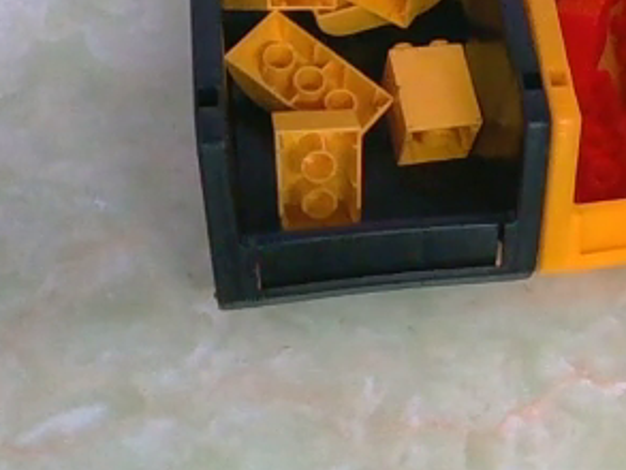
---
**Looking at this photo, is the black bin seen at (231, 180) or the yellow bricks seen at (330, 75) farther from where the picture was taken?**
The yellow bricks lies farther out.

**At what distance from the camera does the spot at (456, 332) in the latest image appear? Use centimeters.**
Approximately 33.8 cm.

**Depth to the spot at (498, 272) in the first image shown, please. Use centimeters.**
Around 31.6 cm.

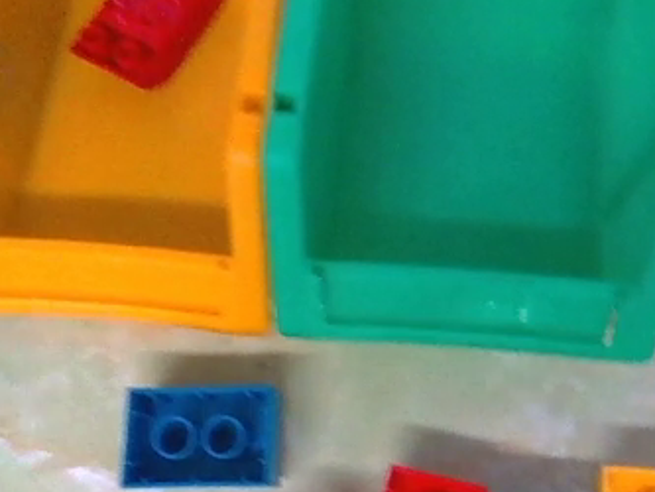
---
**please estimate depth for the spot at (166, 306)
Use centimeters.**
Its depth is about 25.3 cm.

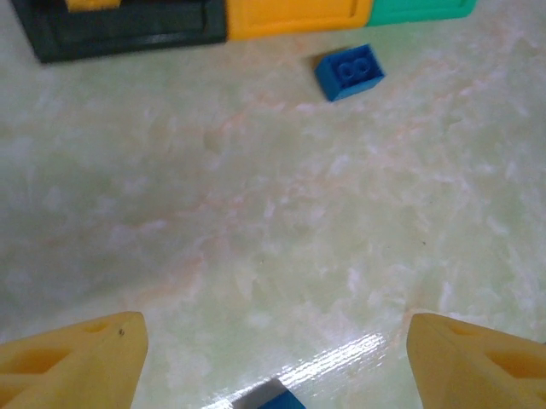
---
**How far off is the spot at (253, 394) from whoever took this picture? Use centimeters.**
It's roughly 22.3 cm from the lens.

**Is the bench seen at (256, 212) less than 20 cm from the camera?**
No.

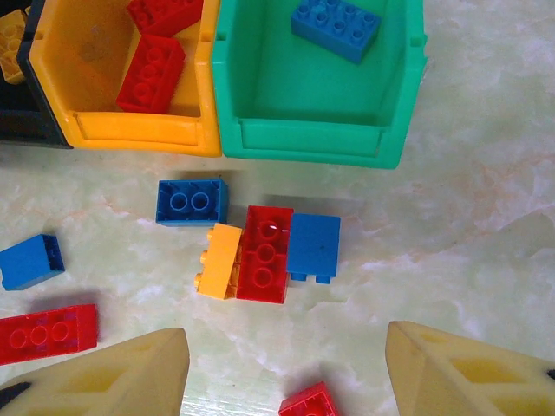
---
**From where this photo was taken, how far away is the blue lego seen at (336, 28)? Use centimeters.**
25.8 cm.

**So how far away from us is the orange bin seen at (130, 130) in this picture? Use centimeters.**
Close to 24.1 cm.

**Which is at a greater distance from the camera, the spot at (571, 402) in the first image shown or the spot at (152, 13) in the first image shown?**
The spot at (152, 13) in the first image shown, by depth.

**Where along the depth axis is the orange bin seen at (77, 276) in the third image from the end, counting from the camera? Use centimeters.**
I'd say 25.4 cm.

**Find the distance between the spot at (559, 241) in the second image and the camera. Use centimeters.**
27.4 cm, roughly.

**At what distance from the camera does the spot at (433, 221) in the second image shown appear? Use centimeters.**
About 28.2 cm.

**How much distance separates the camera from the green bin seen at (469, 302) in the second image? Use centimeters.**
About 23.4 cm.

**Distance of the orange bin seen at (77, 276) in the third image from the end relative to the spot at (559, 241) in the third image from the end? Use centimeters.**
My estimate is 16.6 cm.

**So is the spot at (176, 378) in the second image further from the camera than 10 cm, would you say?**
Yes.

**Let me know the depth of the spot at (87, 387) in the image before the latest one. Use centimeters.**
The spot at (87, 387) in the image before the latest one sits about 6.7 cm away.

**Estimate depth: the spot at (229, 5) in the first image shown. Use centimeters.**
Around 34.9 cm.

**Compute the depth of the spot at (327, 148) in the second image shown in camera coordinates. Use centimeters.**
It's about 26.2 cm away.

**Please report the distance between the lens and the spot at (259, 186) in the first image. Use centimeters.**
35.3 cm, roughly.

